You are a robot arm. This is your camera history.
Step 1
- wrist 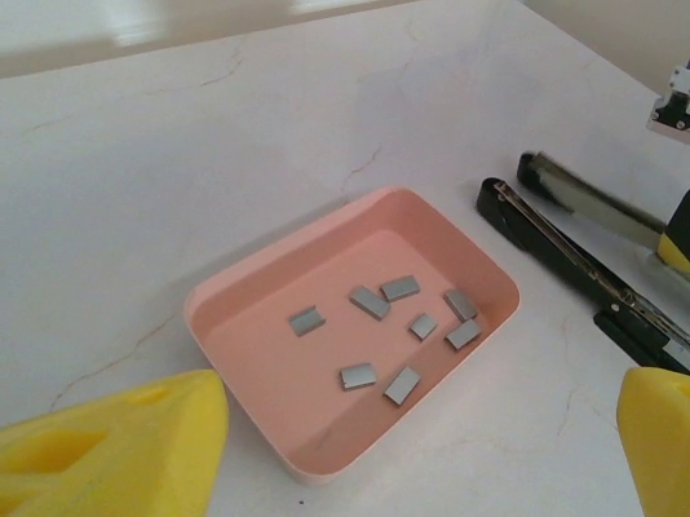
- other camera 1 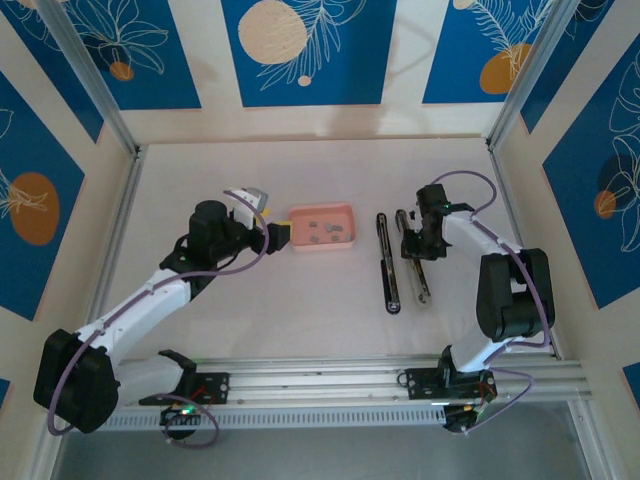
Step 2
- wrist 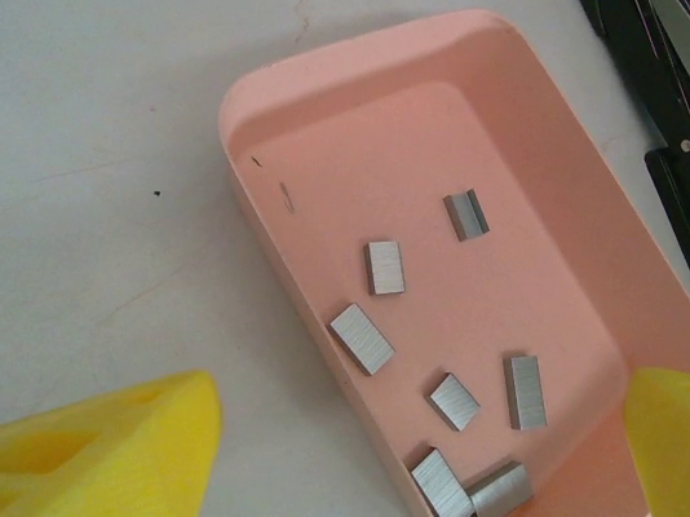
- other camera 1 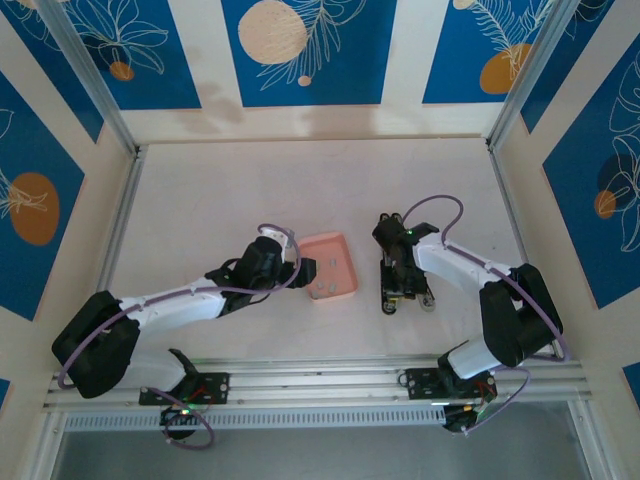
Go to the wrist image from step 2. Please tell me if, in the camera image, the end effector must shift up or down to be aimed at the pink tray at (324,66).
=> The gripper should go up.
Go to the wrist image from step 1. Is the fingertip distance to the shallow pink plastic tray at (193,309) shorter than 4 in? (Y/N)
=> N
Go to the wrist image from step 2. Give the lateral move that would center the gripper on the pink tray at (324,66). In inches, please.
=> 1.3 in left.
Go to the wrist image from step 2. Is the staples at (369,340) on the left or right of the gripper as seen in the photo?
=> Left.
